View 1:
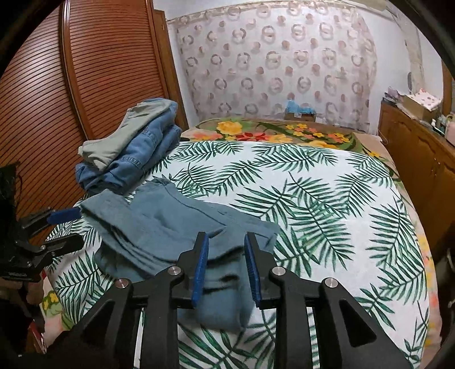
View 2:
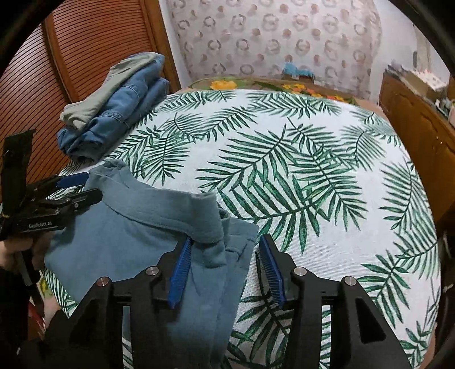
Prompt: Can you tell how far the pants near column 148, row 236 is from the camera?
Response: ~5.2 in

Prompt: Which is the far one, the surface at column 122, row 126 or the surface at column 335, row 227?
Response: The surface at column 122, row 126

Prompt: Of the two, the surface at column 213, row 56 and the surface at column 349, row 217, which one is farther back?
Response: The surface at column 213, row 56

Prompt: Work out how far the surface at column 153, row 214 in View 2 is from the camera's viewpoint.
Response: ~5.4 in

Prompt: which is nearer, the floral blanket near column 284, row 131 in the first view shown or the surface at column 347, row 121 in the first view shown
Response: The floral blanket near column 284, row 131 in the first view shown

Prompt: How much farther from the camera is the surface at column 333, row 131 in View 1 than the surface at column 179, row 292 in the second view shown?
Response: 36.7 in

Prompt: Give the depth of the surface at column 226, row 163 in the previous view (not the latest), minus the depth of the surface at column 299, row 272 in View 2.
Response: 10.2 in

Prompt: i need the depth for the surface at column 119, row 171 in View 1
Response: ~10.7 in

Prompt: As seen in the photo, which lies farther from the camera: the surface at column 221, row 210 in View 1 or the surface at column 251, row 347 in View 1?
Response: The surface at column 221, row 210 in View 1

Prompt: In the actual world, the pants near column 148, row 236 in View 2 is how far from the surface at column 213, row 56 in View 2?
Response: ~82.3 in

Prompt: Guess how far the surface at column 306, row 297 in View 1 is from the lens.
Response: ~2.5 in

